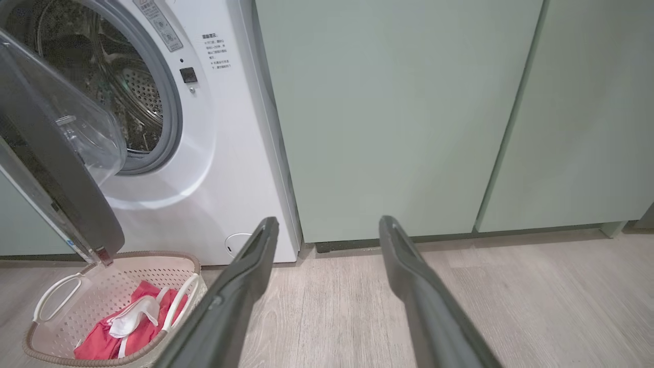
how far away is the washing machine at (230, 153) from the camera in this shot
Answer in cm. 47.5 cm
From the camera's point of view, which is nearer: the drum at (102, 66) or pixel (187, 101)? Pixel (187, 101)
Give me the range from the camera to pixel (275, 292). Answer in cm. 64.1 cm
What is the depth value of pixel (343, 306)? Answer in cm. 59.1 cm
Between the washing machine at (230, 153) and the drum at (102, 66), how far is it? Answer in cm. 50.5 cm
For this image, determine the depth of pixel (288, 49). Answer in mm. 383 mm
